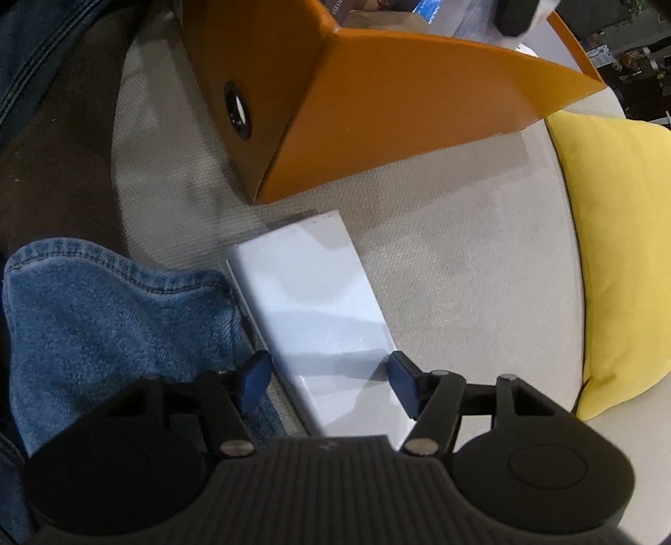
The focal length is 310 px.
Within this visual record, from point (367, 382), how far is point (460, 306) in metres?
0.078

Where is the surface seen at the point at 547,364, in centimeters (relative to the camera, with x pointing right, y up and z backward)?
(15.4, -6.0, -18.2)

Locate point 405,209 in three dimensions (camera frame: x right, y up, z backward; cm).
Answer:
(3.9, 4.0, -16.7)

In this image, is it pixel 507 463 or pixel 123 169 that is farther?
pixel 123 169

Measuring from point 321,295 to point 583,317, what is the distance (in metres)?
0.248

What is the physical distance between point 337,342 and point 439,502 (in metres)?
0.084

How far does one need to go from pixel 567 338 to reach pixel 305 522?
248 mm

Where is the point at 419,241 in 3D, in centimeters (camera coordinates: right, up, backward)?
(4.7, 2.2, -16.7)

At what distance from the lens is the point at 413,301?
162mm

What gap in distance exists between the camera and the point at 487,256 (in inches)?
6.90

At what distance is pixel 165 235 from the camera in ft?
0.443

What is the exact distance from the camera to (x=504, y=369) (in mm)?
167

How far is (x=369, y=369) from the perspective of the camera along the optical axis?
0.402 feet

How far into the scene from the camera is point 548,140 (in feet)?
0.711

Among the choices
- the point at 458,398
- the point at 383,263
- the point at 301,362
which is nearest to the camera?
the point at 458,398

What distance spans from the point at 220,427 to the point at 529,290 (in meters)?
0.197

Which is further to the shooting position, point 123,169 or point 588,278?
point 588,278

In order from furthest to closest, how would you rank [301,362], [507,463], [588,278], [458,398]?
[588,278] > [301,362] > [458,398] > [507,463]

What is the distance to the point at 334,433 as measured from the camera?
114 millimetres

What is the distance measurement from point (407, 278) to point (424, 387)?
8.0cm

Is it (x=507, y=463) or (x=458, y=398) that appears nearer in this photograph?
(x=507, y=463)

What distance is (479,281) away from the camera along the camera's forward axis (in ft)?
0.562

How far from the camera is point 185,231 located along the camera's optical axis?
138 mm
